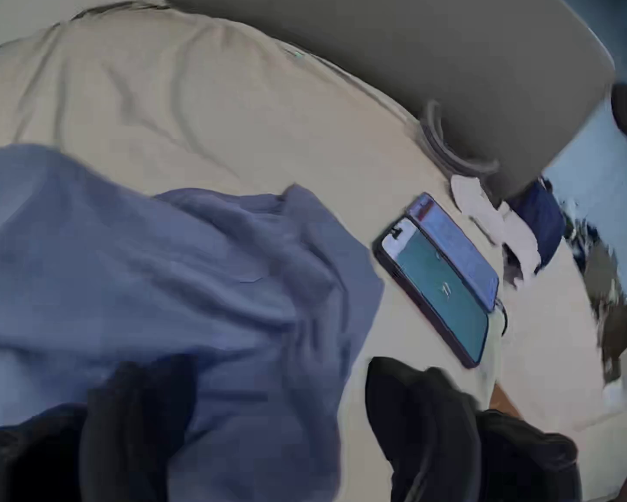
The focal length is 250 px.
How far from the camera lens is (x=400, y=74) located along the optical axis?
0.429 meters

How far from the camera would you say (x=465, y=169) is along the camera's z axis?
37.2cm

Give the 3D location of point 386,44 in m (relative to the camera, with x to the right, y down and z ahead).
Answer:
(0.175, -0.441, 0.397)

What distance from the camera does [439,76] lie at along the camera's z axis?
388 mm

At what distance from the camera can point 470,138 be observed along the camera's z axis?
0.433 m

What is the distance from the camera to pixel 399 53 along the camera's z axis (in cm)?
39.9

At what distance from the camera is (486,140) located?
412 mm

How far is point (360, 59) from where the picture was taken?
0.450m

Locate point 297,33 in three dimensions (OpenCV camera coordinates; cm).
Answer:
(-2.0, -55.6, 47.0)

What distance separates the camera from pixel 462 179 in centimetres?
34.8

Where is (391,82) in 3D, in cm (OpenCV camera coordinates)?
(18.5, -37.1, 45.2)

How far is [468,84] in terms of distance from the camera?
1.189 feet
